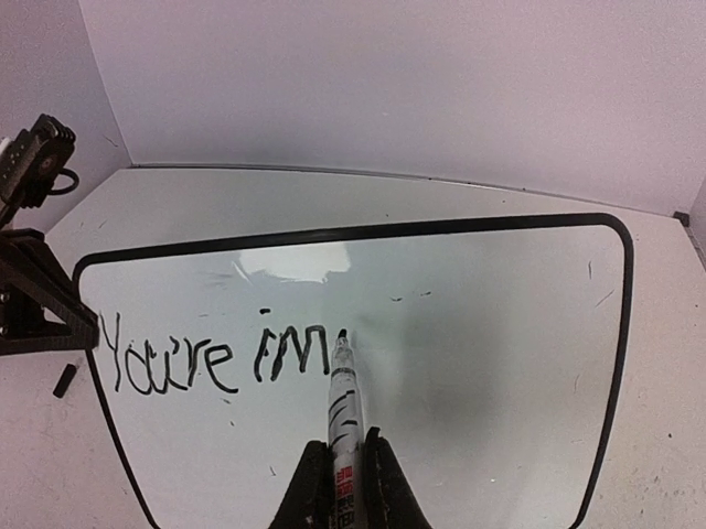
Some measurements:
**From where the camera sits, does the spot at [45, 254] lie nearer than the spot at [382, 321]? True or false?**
False

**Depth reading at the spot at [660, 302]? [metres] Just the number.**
0.334

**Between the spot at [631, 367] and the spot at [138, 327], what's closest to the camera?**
spot at [138, 327]

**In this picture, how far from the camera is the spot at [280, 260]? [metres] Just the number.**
0.160

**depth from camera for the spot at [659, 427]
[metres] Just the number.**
0.237

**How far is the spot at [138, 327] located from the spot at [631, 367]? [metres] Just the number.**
0.405

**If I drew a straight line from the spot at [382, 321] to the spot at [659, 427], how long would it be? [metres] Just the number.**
0.300

